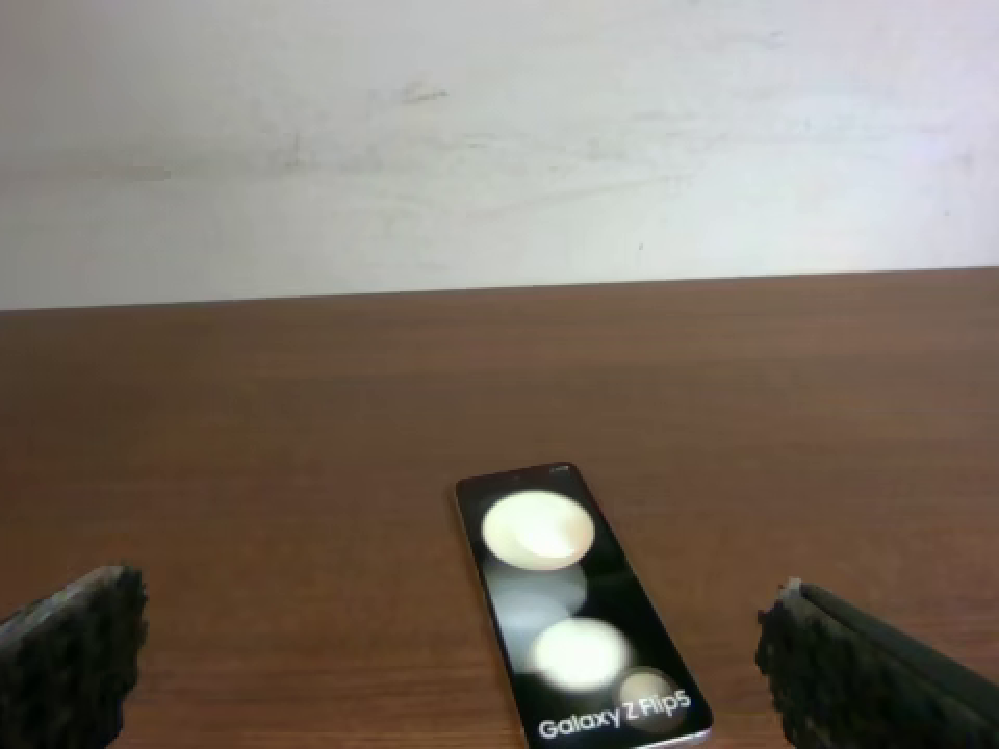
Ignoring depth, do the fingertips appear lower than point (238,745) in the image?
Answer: no
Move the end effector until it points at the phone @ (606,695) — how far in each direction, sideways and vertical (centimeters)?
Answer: 5.4 right, then 15.3 down
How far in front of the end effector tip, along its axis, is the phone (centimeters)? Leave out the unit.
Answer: 10.8
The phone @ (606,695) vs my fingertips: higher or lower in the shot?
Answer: lower
